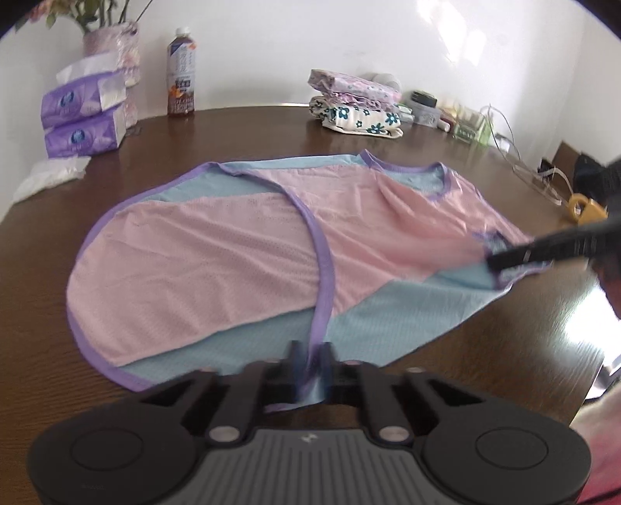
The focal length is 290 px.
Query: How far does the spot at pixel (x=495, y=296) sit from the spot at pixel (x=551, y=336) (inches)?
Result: 3.2 inches
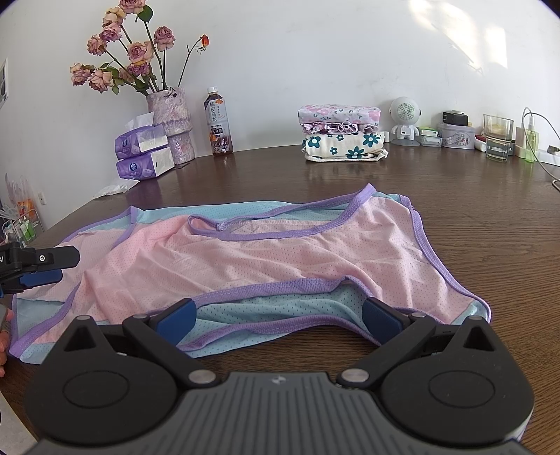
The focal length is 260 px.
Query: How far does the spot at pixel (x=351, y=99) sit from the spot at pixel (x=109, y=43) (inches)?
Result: 35.1 inches
